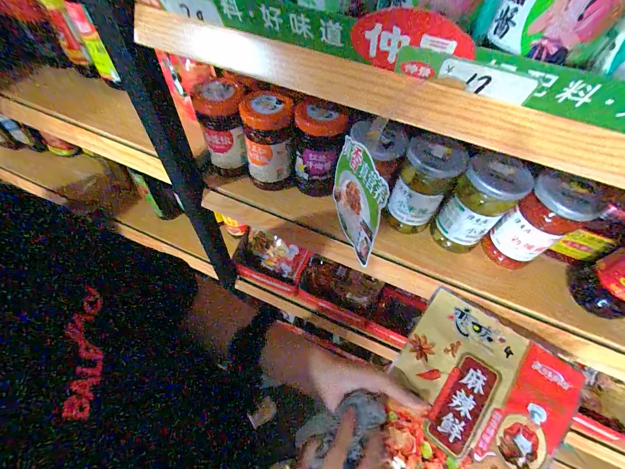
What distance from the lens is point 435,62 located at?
7.33 inches

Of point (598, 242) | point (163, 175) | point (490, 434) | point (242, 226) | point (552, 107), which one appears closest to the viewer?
point (552, 107)

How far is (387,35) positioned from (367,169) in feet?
0.272

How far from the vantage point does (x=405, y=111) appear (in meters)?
0.207

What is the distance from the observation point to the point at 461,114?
198mm

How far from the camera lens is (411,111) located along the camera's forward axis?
0.206 m

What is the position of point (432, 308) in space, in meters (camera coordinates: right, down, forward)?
(0.148, 0.091, 0.358)

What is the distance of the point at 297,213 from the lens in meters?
0.409

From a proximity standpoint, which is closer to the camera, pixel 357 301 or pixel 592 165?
pixel 592 165

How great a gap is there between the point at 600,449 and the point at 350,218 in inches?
27.35

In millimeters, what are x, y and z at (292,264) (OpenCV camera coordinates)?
(-42, 65, 617)

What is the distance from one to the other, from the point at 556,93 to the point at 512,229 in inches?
8.08

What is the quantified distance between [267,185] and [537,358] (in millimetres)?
390

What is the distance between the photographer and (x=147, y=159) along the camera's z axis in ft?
1.397

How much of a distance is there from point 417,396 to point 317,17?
13.92 inches

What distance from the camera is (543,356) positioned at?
1.047 ft

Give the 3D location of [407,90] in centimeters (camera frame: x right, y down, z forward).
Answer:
(6.6, -10.1, 20.3)

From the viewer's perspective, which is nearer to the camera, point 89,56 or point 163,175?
point 163,175

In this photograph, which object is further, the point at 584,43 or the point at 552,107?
the point at 552,107

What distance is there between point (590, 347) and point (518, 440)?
0.151 meters

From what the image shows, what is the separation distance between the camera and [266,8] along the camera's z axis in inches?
7.81

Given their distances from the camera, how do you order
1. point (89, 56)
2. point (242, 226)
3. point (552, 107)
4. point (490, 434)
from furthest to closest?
point (242, 226), point (89, 56), point (490, 434), point (552, 107)

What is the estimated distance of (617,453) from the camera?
52.0 centimetres
